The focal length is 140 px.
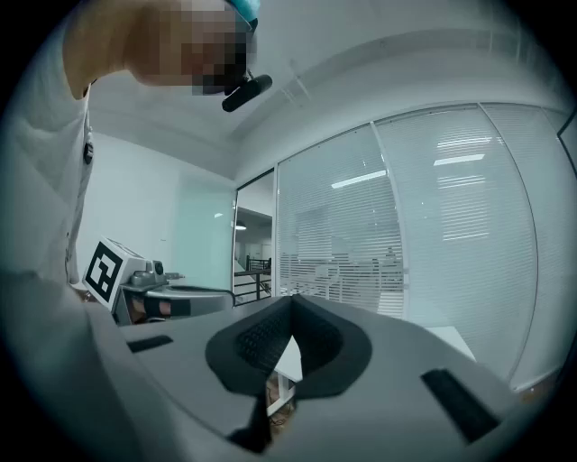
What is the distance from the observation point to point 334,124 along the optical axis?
1.135 metres

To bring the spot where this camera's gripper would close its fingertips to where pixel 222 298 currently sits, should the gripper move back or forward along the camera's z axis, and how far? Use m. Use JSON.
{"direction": "forward", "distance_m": 0.037}

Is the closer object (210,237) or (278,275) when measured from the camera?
(278,275)

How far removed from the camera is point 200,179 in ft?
5.683

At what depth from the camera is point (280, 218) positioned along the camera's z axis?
4.478 feet

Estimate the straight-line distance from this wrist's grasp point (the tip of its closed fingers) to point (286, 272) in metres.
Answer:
1.172

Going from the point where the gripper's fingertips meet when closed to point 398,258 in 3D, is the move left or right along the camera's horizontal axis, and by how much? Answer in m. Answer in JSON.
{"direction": "right", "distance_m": 0.685}

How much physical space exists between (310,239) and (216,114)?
8.162ft

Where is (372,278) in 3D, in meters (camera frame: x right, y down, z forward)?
(0.547, 0.322, 0.788)

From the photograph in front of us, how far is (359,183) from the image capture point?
93.4cm

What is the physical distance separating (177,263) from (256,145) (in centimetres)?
203.2

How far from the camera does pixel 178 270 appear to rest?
1.444m

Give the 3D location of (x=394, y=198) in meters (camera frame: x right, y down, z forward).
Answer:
(0.700, -0.202, 0.770)

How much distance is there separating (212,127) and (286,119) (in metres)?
1.362

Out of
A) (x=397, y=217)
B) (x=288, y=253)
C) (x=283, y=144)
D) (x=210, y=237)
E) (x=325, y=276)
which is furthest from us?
(x=210, y=237)

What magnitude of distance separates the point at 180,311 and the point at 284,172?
4.936ft

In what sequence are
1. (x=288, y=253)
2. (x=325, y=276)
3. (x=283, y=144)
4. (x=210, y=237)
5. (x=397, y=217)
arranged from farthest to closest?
(x=210, y=237) → (x=283, y=144) → (x=288, y=253) → (x=325, y=276) → (x=397, y=217)

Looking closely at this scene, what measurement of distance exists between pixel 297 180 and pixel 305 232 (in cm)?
53.3

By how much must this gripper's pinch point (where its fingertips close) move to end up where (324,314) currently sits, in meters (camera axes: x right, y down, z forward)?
(0.030, 0.003, -0.026)

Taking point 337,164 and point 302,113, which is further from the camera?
point 302,113

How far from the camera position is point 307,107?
1.381m

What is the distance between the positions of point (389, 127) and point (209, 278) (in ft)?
8.588

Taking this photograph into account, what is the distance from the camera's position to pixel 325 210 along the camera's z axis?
1.083 m

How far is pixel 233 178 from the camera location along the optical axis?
212.8 centimetres

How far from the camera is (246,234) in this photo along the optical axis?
245.0 cm

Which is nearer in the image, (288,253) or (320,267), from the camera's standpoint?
(320,267)

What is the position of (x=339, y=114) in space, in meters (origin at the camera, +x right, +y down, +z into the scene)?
(0.512, -1.179, 1.109)
